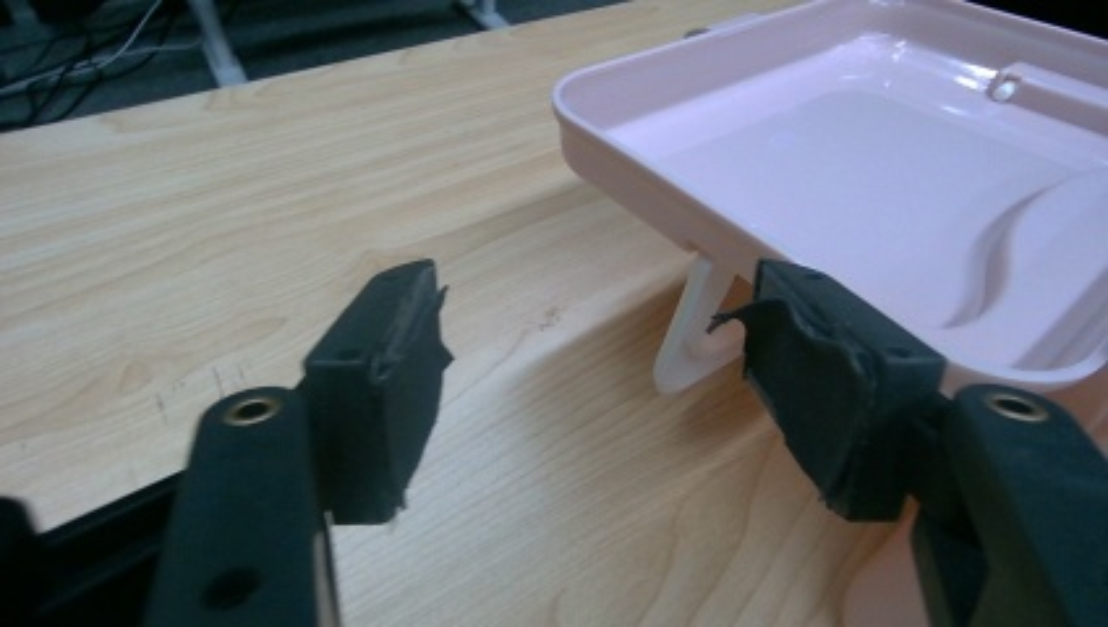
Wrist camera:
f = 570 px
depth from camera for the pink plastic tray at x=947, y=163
0.216 m
